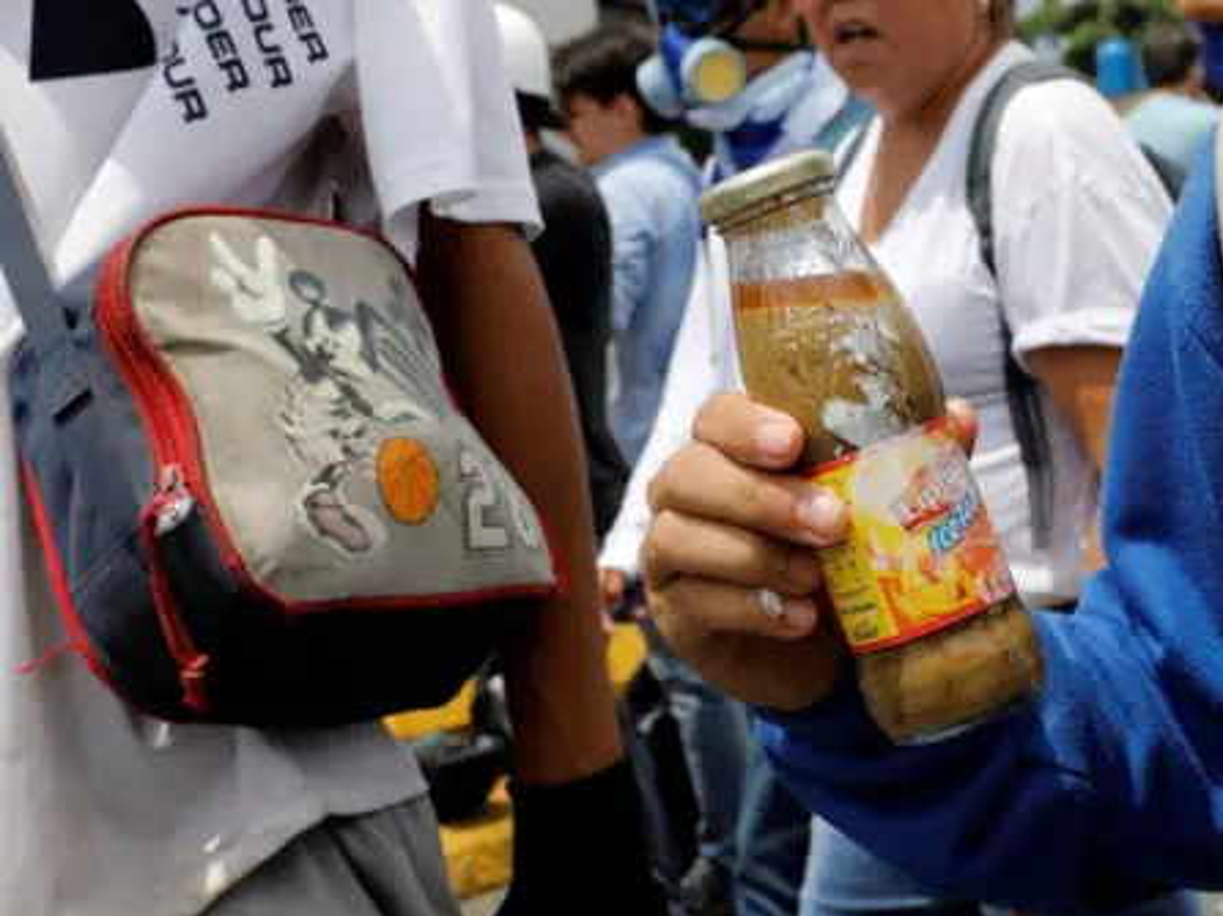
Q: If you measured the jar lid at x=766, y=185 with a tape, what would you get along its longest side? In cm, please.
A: 4 centimetres.
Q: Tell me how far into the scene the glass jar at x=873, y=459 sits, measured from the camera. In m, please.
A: 0.94 metres.
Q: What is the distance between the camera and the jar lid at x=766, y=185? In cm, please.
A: 96 centimetres.
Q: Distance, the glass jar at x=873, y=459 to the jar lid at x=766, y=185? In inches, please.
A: 4 inches.
